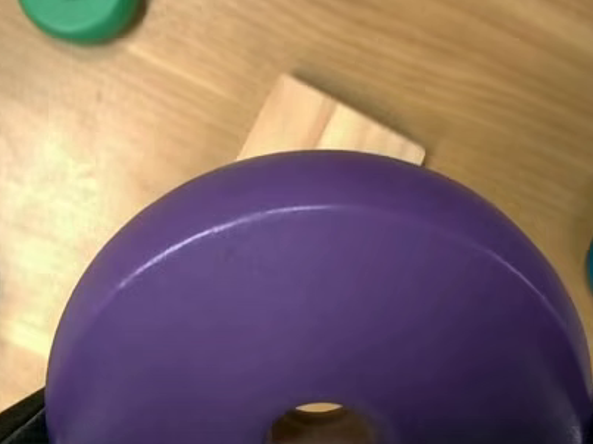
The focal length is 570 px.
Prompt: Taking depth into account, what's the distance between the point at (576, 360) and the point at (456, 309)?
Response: Roughly 2 cm

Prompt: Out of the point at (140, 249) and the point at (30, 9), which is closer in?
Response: The point at (140, 249)

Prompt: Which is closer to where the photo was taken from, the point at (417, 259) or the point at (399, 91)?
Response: The point at (417, 259)

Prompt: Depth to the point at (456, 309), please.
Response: Roughly 7 cm

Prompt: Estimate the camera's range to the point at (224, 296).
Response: Roughly 7 cm

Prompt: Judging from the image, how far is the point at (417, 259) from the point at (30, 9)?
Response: Roughly 27 cm

